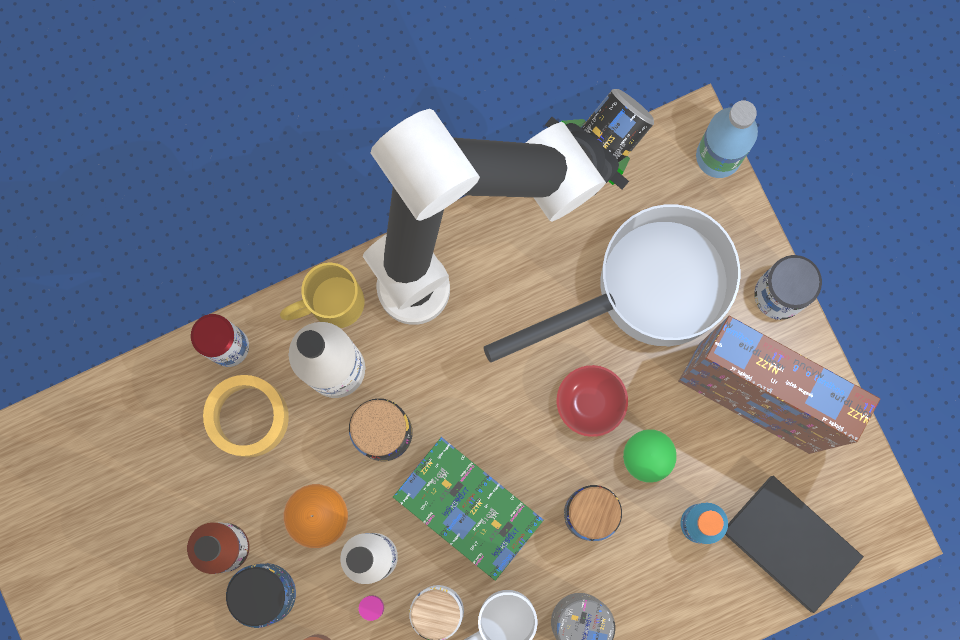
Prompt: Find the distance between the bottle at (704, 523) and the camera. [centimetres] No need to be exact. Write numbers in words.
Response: two hundred eight centimetres

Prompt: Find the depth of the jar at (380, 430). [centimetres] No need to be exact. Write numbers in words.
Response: two hundred ten centimetres

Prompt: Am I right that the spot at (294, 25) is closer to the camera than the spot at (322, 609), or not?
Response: no

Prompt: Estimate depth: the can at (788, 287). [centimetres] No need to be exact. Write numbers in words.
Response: two hundred eleven centimetres

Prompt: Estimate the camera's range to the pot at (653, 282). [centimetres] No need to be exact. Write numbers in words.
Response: two hundred twenty-three centimetres

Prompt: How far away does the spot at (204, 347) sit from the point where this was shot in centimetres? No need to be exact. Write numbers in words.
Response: two hundred ten centimetres

